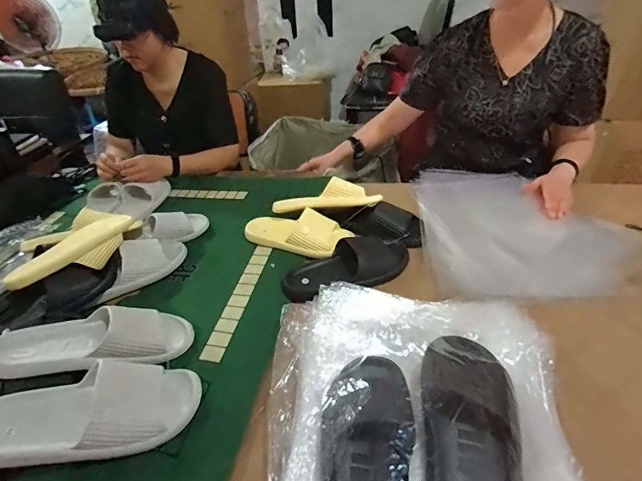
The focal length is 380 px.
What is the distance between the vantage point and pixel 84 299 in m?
0.71

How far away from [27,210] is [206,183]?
1.586 ft

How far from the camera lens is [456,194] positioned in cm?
93.7

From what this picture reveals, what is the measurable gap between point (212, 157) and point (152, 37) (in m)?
0.34

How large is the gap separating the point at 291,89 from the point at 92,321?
1.95 m

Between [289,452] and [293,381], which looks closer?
[289,452]

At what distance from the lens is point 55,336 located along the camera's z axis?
1.919ft

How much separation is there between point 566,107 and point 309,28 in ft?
5.47

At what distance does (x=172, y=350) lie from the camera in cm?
61.8

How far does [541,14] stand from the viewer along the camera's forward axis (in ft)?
2.97

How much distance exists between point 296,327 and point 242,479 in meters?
0.22

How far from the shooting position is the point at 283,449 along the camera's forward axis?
0.49 metres

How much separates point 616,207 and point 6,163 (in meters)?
1.59

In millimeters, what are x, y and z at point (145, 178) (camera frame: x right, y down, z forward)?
(-487, -172, 1033)

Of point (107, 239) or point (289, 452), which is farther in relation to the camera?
point (107, 239)

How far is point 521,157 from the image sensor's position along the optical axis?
1.02m

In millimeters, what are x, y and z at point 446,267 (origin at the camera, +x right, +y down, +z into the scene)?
(239, 52, 751)

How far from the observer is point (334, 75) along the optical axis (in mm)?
2271

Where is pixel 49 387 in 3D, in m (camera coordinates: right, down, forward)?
(-0.381, 0.205, 0.517)

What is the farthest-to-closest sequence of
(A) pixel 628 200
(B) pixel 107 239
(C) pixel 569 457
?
(A) pixel 628 200 → (B) pixel 107 239 → (C) pixel 569 457

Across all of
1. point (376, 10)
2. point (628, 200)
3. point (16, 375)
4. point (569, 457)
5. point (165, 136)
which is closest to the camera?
point (569, 457)

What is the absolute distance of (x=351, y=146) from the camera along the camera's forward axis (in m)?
1.16

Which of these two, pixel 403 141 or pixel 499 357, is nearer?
pixel 499 357
